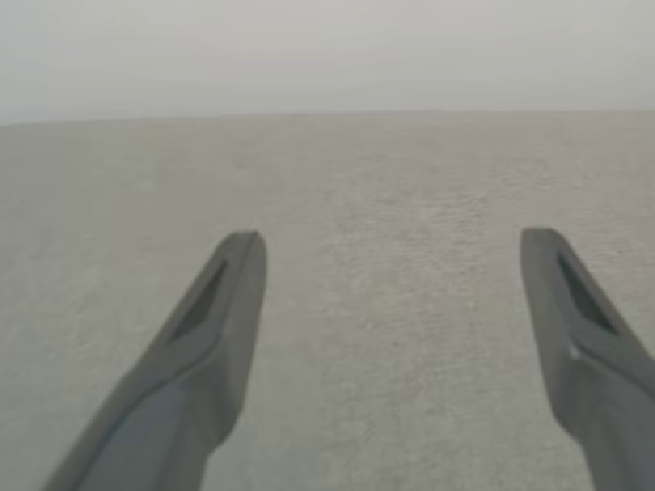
In terms of distance to the camera, which is greater: pixel (561,282) or pixel (211,210)?

Pixel (211,210).

How far back from the lens is pixel (417,373)?

11 inches.

Please compute the straight-line distance between pixel (442,393) and pixel (219,33).

17 inches.

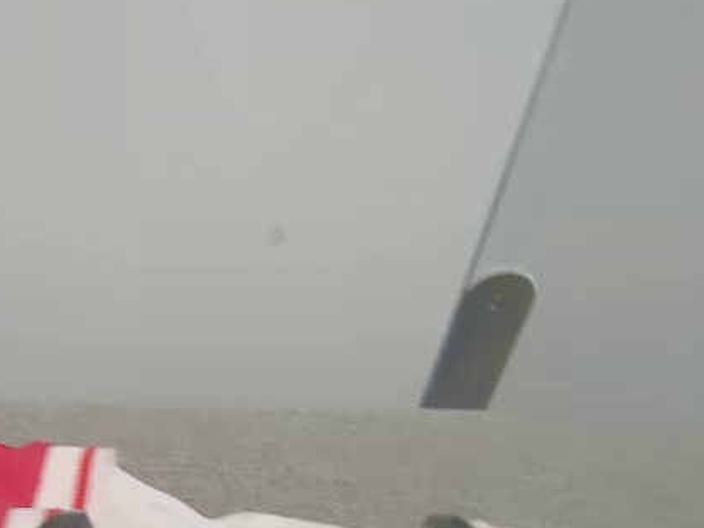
In terms of distance to the camera, which is greater: the pale wall @ (12,41) or pixel (113,245)?

Pixel (113,245).

How far back from the lens is pixel (64,95)?

13 inches.

Please compute the straight-line distance between the pale wall @ (12,41) and pixel (189,380).

8 inches.

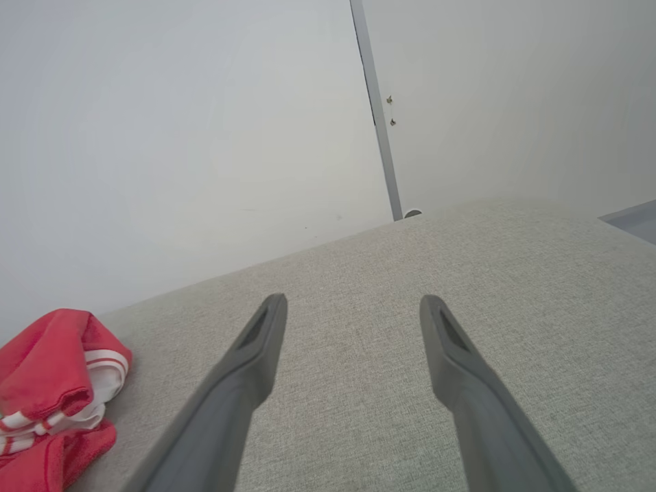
In terms of distance to the camera, which is greater: the pale wall @ (185,136) or the garment @ (48,369)?

The pale wall.

How far back from the lens is pixel (373,356)?

10 inches.

Please compute the straight-line distance between pixel (641,187) and the pale wall @ (185,136).

39 inches.

